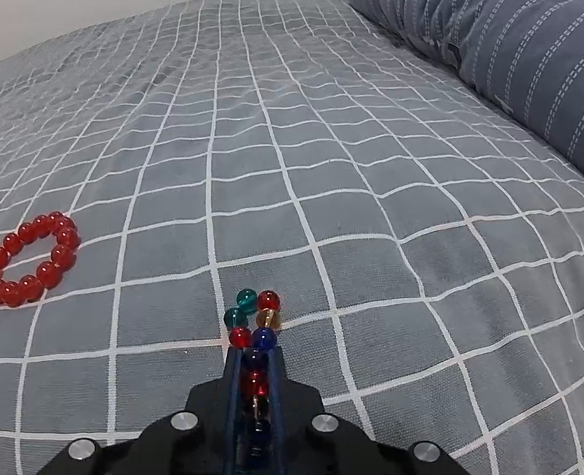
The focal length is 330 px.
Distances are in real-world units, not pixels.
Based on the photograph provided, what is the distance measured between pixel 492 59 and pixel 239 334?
443mm

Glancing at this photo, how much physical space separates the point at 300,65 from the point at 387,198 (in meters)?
0.33

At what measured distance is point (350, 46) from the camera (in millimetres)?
544

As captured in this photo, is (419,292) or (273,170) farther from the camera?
(273,170)

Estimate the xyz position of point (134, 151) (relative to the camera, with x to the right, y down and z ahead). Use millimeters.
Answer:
(-128, -75, 246)

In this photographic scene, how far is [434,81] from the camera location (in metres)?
0.42

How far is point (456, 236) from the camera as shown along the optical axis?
0.562 ft

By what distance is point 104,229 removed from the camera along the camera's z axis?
0.17 metres

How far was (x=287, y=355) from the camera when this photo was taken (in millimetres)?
125

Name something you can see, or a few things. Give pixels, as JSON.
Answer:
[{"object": "multicoloured bracelet", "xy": [256, 328]}]

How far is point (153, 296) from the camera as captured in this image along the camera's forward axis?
141 mm

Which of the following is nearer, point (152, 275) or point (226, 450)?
point (226, 450)

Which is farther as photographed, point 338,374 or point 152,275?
point 152,275

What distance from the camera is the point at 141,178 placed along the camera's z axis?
0.21 m

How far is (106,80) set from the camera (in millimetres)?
447

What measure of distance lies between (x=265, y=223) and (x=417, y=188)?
0.332ft

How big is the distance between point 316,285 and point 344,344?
0.102 ft

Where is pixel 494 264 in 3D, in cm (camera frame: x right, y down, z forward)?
(11.2, 1.1, 15.6)
